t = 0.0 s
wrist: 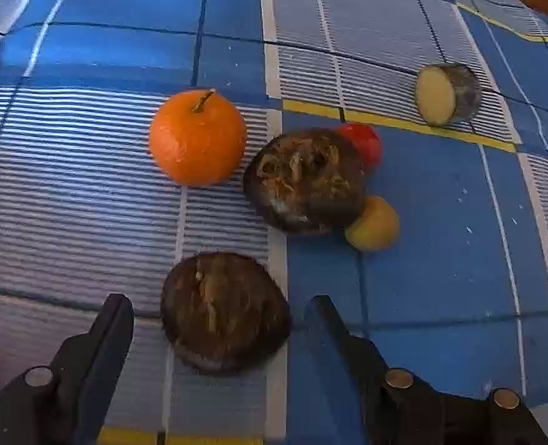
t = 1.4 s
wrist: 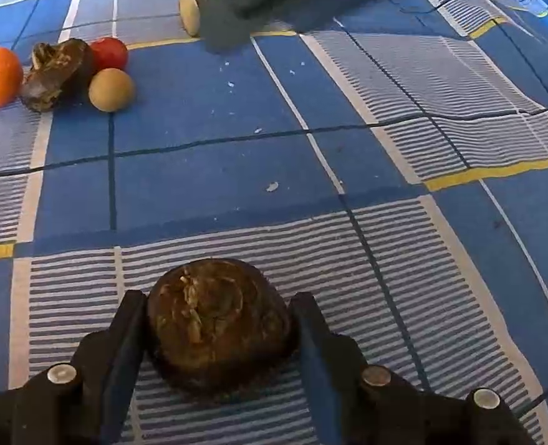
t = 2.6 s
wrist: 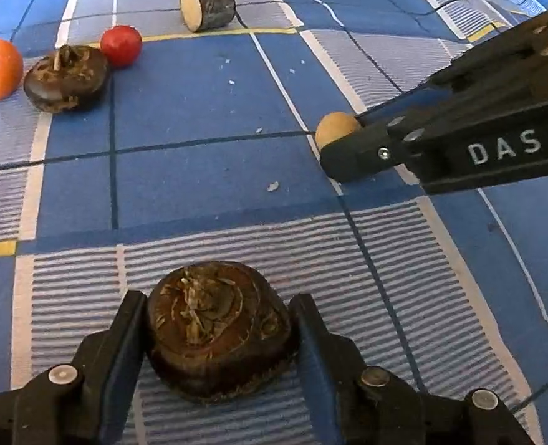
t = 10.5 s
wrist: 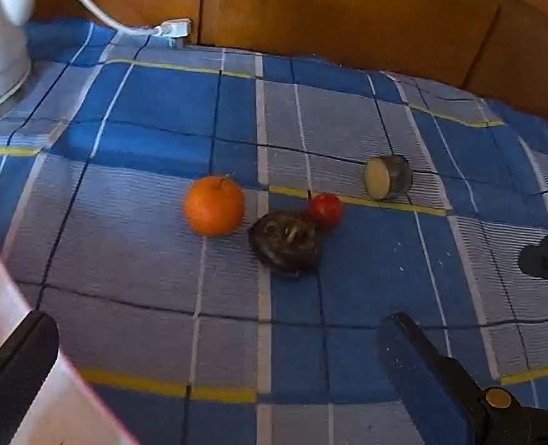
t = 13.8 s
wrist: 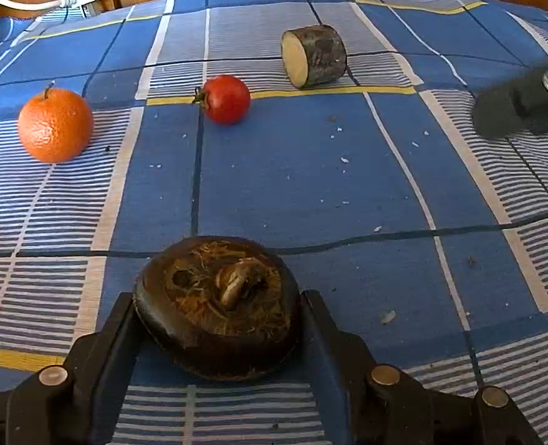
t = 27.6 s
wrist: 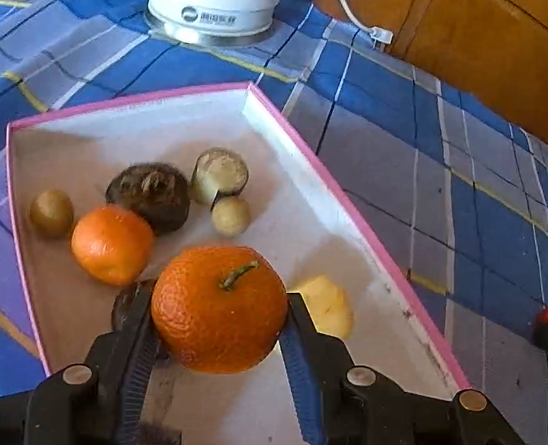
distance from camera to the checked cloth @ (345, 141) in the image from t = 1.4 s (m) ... 0.188
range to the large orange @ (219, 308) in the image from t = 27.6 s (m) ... 0.098
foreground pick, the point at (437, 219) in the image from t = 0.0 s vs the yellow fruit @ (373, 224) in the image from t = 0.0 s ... yellow fruit @ (373, 224) in the image from t = 0.0 s
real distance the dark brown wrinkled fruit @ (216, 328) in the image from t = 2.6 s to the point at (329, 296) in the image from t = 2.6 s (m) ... 0.053
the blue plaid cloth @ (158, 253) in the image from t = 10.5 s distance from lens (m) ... 0.236
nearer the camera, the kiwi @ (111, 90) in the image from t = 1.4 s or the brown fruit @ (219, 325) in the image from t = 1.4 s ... brown fruit
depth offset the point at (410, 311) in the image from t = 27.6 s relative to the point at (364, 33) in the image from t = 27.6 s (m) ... -0.296
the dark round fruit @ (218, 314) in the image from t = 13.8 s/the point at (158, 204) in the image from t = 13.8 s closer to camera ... dark round fruit @ (218, 314) in the image from t = 13.8 s
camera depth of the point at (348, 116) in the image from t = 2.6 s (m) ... 0.173
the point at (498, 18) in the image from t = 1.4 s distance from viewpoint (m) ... 0.288
